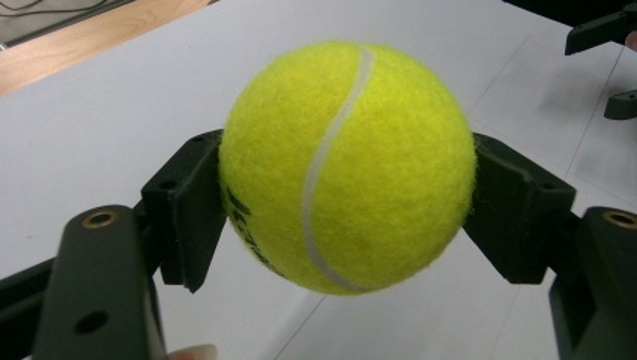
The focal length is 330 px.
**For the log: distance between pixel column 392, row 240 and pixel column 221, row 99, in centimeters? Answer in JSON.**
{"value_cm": 25.1}

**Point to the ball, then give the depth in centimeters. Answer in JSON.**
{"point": [346, 165], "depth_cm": 5.6}

